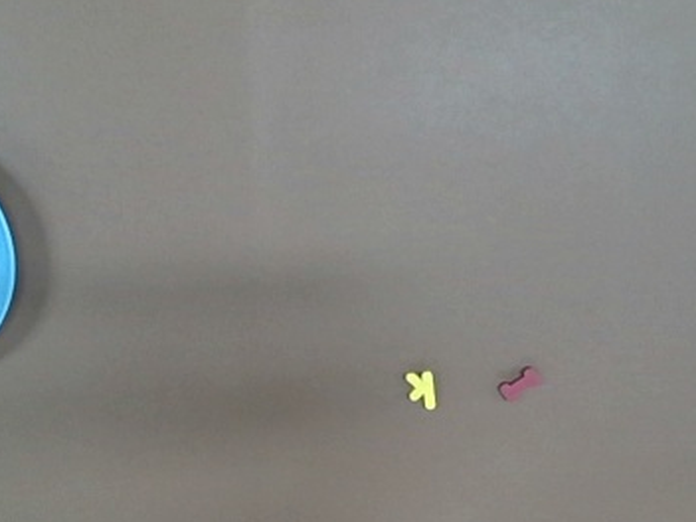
Depth of pixel (212,46) from the viewer? (in centimeters) A rough figure will do. Leave out the unit. 61
Checking: how far is pixel (311,439) from my camera right now? (in centimeters) A rough figure will do. Leave out the unit. 65
Depth estimate for pixel (394,6), please. (in centimeters) A rough figure will do. Leave out the unit. 60
Checking: how far is pixel (327,509) from my camera right now? (in centimeters) A rough figure will do. Leave out the unit. 66
Guess how far pixel (246,483) is from the lens. (in centimeters) A rough figure will do. Leave out the unit. 66
